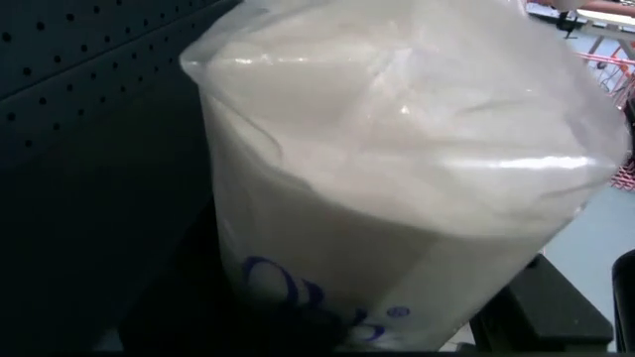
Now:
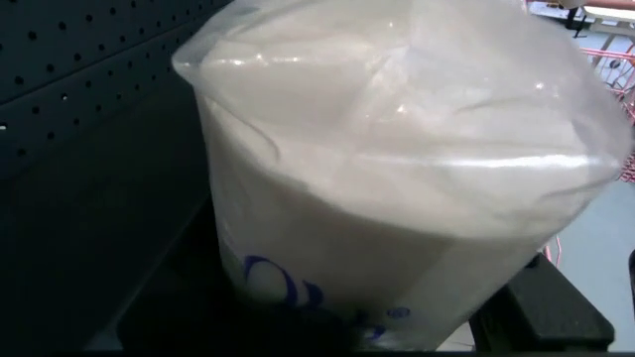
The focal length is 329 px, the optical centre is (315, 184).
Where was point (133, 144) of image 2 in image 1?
[137, 137]
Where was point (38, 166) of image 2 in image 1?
[43, 156]
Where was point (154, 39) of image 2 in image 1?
[158, 30]
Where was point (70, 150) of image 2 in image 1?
[75, 141]
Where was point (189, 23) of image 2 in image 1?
[192, 15]
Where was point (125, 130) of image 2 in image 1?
[129, 122]
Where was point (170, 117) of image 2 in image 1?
[173, 110]
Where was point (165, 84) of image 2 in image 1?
[167, 76]
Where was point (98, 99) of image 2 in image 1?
[102, 91]
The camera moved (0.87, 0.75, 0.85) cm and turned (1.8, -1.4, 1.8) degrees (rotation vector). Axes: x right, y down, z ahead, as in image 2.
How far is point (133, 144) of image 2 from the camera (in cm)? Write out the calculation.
Same point in image 1: (137, 137)
Lens distortion: small
With the camera's turn undone = (137, 137) rotated by (-1.8, 1.4, -1.8) degrees = (147, 153)
Parallax in x = 147 − 133 = 14 px
Pixels from centre = 147 − 315 = -168 px
Depth = (focal length × move right − pixels from centre × move ahead) ÷ parallax = (329 × 0.87 − (-168) × 0.85) ÷ 14 = (286.23 − (-142.8)) ÷ 14 = 429.03 ÷ 14 = 30.6 cm
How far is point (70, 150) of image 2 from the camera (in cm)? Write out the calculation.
Same point in image 1: (75, 141)
Lens distortion: small
With the camera's turn undone = (75, 141) rotated by (-1.8, 1.4, -1.8) degrees = (87, 159)
Parallax in x = 87 − 70 = 17 px
Pixels from centre = 87 − 315 = -228 px
Depth = (focal length × move right − pixels from centre × move ahead) ÷ parallax = (329 × 0.87 − (-228) × 0.85) ÷ 17 = (286.23 − (-193.8)) ÷ 17 = 480.03 ÷ 17 = 28.2 cm
